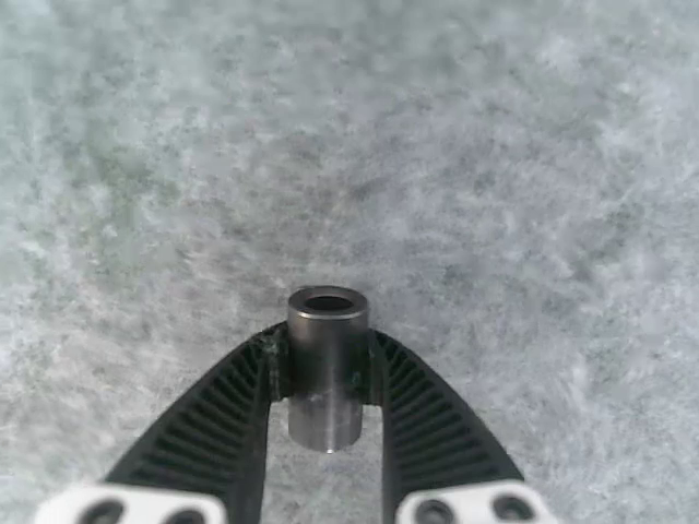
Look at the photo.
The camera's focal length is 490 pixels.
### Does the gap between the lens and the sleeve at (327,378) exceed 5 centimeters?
Yes

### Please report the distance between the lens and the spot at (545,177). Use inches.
Roughly 4.7 inches.

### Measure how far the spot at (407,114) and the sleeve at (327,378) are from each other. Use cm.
Roughly 6.5 centimeters.

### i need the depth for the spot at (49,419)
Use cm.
Depth: 13.6 centimeters.

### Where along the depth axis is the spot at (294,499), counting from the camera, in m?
The spot at (294,499) sits about 0.140 meters away.

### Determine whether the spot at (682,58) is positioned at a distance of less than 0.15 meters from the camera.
Yes

